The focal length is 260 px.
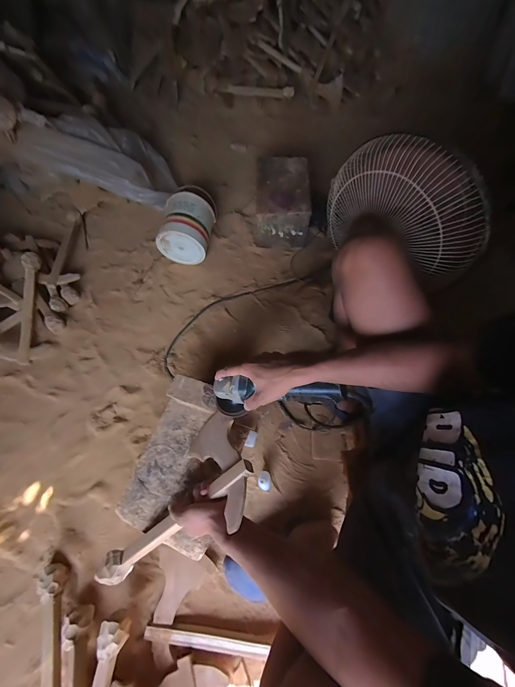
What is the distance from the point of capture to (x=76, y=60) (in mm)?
1251

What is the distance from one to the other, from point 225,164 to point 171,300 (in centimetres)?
72.2

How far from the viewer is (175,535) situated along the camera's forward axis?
520 mm

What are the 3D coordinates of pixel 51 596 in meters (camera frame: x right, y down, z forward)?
(-0.453, 0.554, 0.571)

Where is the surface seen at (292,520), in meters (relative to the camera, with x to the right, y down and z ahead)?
(0.087, 0.445, 0.656)

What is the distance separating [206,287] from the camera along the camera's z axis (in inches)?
38.46

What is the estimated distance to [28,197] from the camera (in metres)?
1.098

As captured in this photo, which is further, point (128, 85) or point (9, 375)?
point (128, 85)

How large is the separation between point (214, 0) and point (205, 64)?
0.209 metres

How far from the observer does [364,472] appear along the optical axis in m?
0.484

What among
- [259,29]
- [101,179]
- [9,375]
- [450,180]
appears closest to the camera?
[450,180]

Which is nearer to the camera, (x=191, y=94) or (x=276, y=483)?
(x=276, y=483)

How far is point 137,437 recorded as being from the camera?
0.758 metres

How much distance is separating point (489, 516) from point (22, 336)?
1162 millimetres

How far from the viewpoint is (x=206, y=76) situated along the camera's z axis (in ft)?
4.092

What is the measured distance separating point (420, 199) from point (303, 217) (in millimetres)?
510

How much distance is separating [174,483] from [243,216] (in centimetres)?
100.9

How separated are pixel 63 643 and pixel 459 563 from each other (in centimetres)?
76.5

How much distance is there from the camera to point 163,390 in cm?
81.8

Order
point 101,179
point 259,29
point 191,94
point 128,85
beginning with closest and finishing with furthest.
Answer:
point 101,179
point 259,29
point 191,94
point 128,85

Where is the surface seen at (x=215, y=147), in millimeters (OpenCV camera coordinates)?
(-194, -914, 1215)

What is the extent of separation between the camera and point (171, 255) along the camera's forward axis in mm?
981

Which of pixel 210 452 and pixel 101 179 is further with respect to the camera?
pixel 101 179
